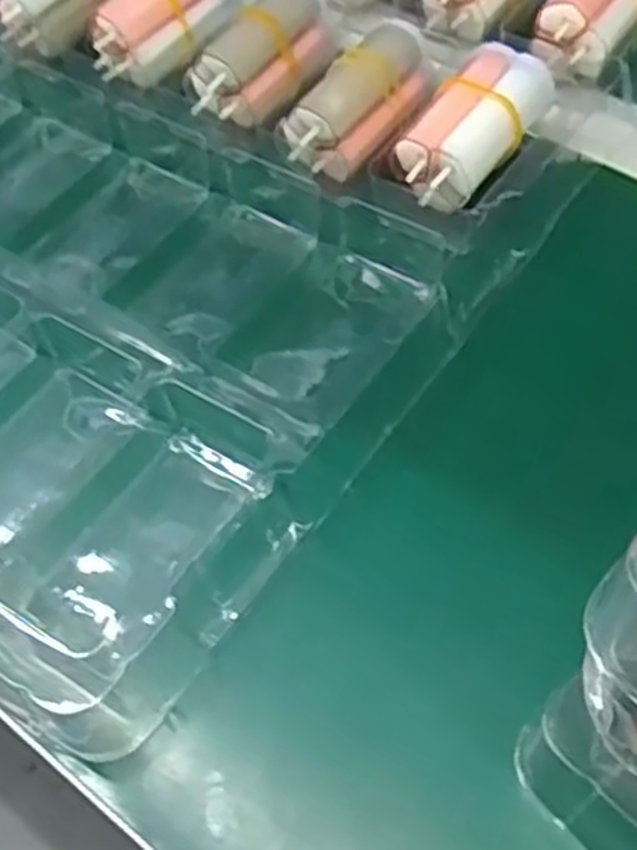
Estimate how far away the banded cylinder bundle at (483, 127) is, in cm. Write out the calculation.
Edges: (541, 60), (418, 201)
Physical span ≈ 7.0 cm
Span in the image = sqrt((541 - 418)^2 + (201 - 60)^2) = 187 px
Focal length ≈ 920 px
Distance from the camera = focal length * physical span / span in the image = 920 * 7.0 / 187 = 34.4 cm
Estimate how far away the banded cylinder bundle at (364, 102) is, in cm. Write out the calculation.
Edges: (413, 27), (293, 162)
Physical span ≈ 7.0 cm
Span in the image = sqrt((413 - 293)^2 + (162 - 27)^2) = 181 px
Distance from the camera = focal length * physical span / span in the image = 920 * 7.0 / 181 = 35.6 cm
